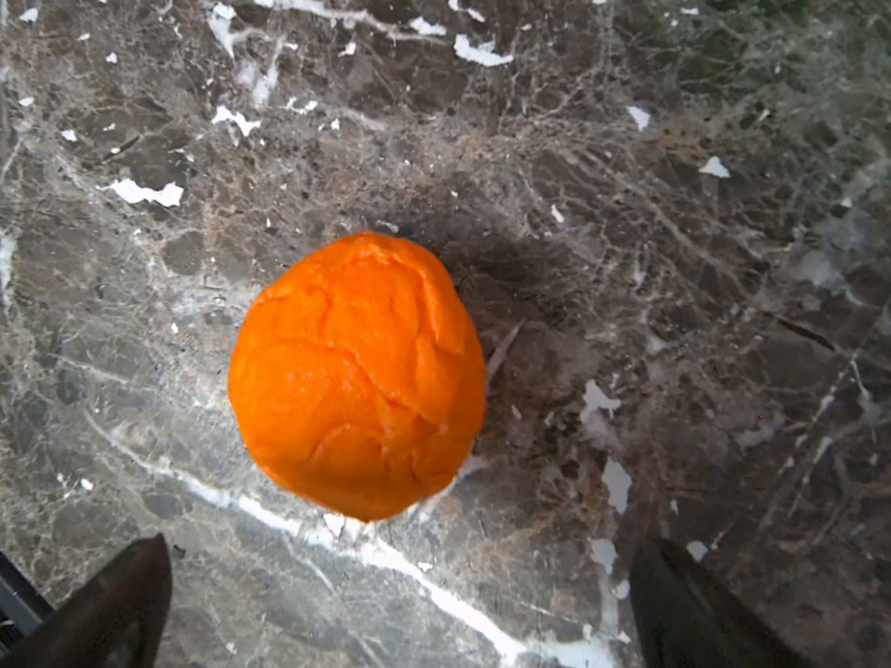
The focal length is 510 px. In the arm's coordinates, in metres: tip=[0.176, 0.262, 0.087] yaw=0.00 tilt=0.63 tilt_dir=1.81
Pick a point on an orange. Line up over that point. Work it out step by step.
Orange: at (354, 384)
Where the gripper would land: (418, 516)
Offset right in the picture ≈ -0.012 m
Offset up in the picture ≈ 0.030 m
Picture right, in the arm's axes = (cos(yaw), sin(yaw)) = (cos(0.00), sin(0.00)) = (1.000, 0.000)
Picture up, in the arm's axes = (-sin(yaw), cos(yaw)) = (0.000, 1.000)
Move = offset right × picture right + offset up × picture up = -0.012 × (1.000, 0.000) + 0.030 × (0.000, 1.000) = (-0.012, 0.030) m
Goal = tip + move = (0.176, 0.262) + (-0.012, 0.030) = (0.164, 0.292) m
Distance to move = √((-0.012)² + 0.030²) = 0.032 m
Lined up before the move (within 0.02 m)? 0.032 ≥ 0.02, so no
